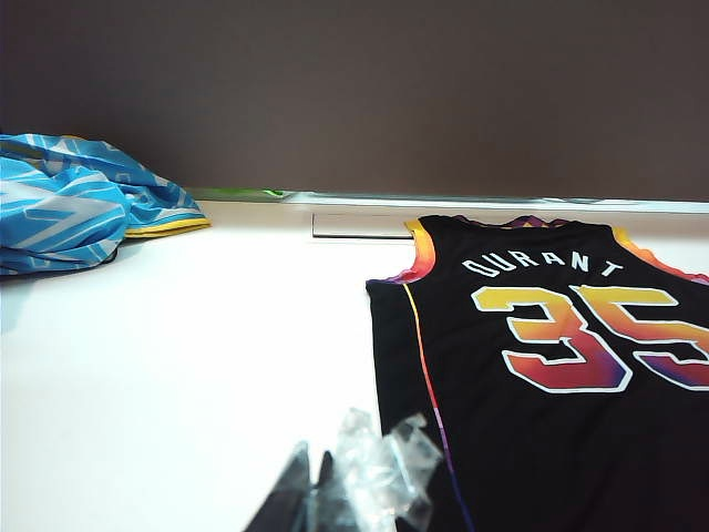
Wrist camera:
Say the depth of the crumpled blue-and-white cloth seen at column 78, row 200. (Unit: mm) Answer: approximately 530 mm
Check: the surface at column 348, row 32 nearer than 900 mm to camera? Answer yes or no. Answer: yes
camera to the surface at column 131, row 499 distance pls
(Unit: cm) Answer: approximately 28.7 cm
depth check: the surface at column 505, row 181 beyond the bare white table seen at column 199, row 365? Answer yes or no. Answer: yes
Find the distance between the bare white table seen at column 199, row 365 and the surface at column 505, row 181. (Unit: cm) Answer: approximately 54.8 cm
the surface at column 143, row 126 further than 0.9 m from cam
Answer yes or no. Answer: no
